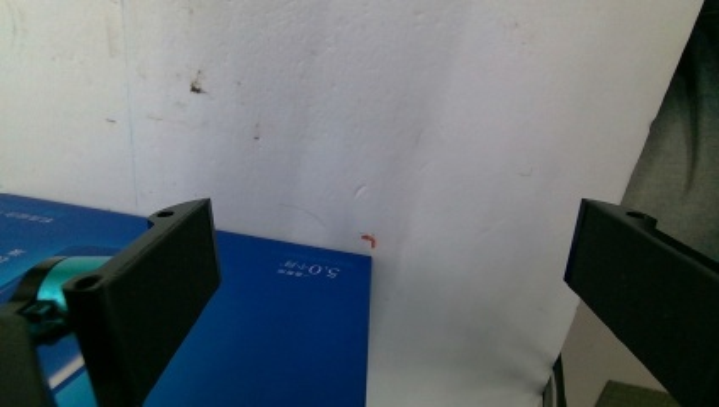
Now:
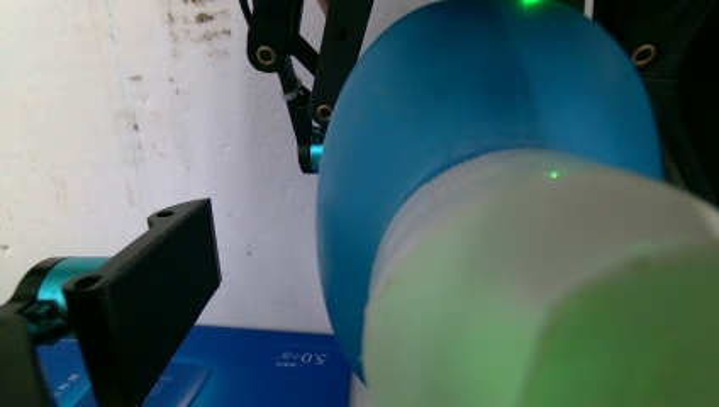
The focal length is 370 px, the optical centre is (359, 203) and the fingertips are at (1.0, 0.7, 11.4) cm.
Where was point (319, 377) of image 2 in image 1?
[331, 289]
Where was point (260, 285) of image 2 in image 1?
[264, 181]
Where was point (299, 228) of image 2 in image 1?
[323, 110]
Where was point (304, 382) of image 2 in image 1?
[312, 292]
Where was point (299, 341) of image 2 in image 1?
[305, 253]
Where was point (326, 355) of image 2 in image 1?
[339, 269]
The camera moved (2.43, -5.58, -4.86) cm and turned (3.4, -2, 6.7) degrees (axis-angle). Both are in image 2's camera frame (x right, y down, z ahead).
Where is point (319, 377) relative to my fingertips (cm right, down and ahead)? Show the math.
Same point in image 1: (331, 289)
Lens distortion: small
Without the rotation = (331, 289) rotated by (-3.4, 2, -6.7) degrees = (355, 314)
Disparity in y = 314 - 377 = -63 px
Pixels from centre = 314 - 203 = 111 px
Depth = (focal length * move down - pixels from centre * move ahead) / disparity = (370 * (-5.58) - 111 * (-4.86)) / (-63) = (-2064.6 - (-539.46)) / (-63) = -1525.14 / (-63) = 24.2 cm
Right of the camera = (x - centre x) * depth / focal length = (319 - 359) * 24.2 / 370 = -2.6 cm
Down from the camera = (y - centre y) * depth / focal length = (377 - 203) * 24.2 / 370 = 11.4 cm
From the fingertips = (right, down, depth) - fingertips = (-2.6, 11.4, 24.2) - (1.0, 0.7, 11.4) = (-3.6, 10.7, 12.8) cm
Would the fingertips close on that exact spot? no
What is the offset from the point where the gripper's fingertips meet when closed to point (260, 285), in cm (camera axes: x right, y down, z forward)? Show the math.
Same point in image 1: (264, 181)
Lens distortion: small
Without the rotation = (264, 181) rotated by (-3.4, 2, -6.7) degrees = (277, 213)
Disparity in y = 213 - 285 = -72 px
Pixels from centre = 213 - 203 = 10 px
Depth = (focal length * move down - pixels from centre * move ahead) / disparity = (370 * (-5.58) - 10 * (-4.86)) / (-72) = (-2064.6 - (-48.6)) / (-72) = -2016 / (-72) = 28.0 cm
Right of the camera = (x - centre x) * depth / focal length = (260 - 359) * 28.0 / 370 = -7.5 cm
Down from the camera = (y - centre y) * depth / focal length = (285 - 203) * 28.0 / 370 = 6.2 cm
From the fingertips = (right, down, depth) - fingertips = (-7.5, 6.2, 28.0) - (1.0, 0.7, 11.4) = (-8.5, 5.5, 16.6) cm
Would the fingertips close on that exact spot? no
